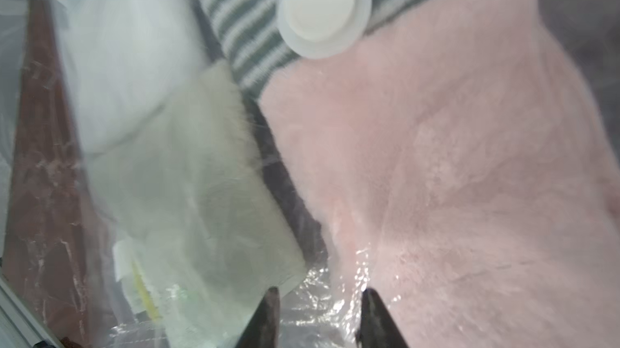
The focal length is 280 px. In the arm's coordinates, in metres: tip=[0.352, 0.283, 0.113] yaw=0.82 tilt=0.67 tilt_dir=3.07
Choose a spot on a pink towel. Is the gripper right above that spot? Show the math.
Pink towel: at (466, 171)
Where the gripper would land: (370, 249)
Offset right in the picture ≈ 0.046 m
Offset up in the picture ≈ 0.040 m
Picture right, in the arm's axes = (cos(yaw), sin(yaw)) = (cos(0.82), sin(0.82)) = (0.682, 0.731)
Picture up, in the arm's axes = (-sin(yaw), cos(yaw)) = (-0.731, 0.682)
Move = offset right × picture right + offset up × picture up = 0.046 × (0.682, 0.731) + 0.040 × (-0.731, 0.682) = (0.002, 0.061) m
Goal = tip + move = (0.352, 0.283) + (0.002, 0.061) = (0.354, 0.344) m
Length of the move = √(0.002² + 0.061²) = 0.061 m
Lined up (within 0.02 m)? 0.061 ≥ 0.02, so no
